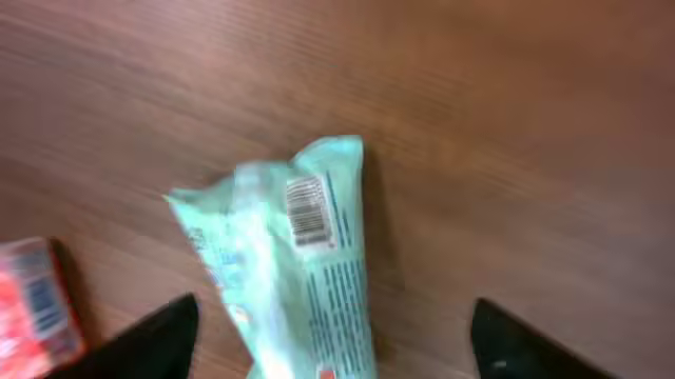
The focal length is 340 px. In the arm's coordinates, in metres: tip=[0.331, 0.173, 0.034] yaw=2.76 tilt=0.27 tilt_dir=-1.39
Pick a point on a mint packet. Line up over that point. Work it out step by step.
Mint packet: pixel (301, 275)
Spot straight below the gripper: (343, 280)
Gap right in the picture: about -0.014 m
Gap up in the picture: about 0.001 m
Picture right, in the arm's axes = (cos(yaw), sin(yaw)) = (cos(2.76), sin(2.76)) = (-0.928, 0.372)
Picture up, in the arm's axes = (-sin(yaw), cos(yaw)) = (-0.372, -0.928)
Move = gap right * picture right + gap up * picture up = -0.014 * (-0.928, 0.372) + 0.001 * (-0.372, -0.928) = (0.013, -0.006) m
Target = tip + move = (0.331, 0.173) + (0.013, -0.006) = (0.344, 0.167) m
Length of the move = sqrt(0.013^2 + (-0.006)^2) = 0.014 m
Already lined up (within 0.02 m)? 0.014 < 0.02, so yes
